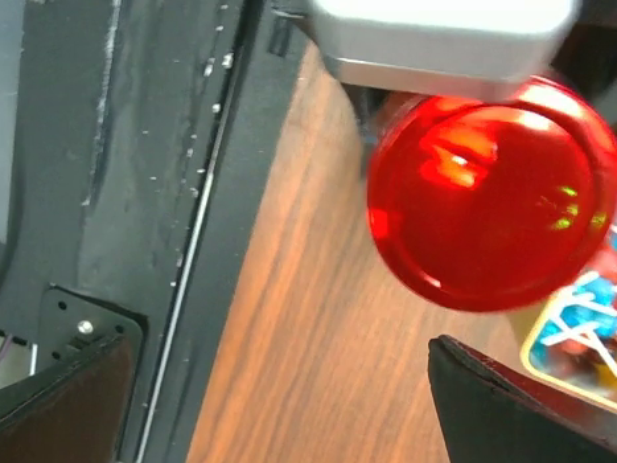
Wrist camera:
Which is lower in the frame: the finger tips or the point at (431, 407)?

the point at (431, 407)

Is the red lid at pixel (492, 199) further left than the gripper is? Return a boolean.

false

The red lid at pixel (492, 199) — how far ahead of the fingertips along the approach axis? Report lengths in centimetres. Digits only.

1.6

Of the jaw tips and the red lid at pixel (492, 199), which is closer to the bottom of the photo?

the jaw tips

